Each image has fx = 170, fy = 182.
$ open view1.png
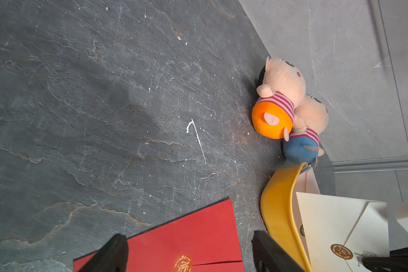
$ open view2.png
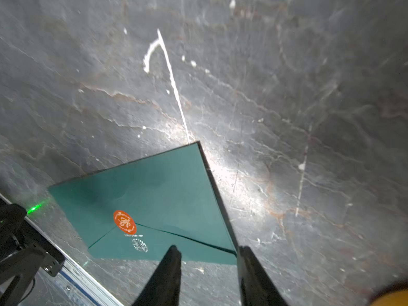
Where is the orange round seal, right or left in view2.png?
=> left
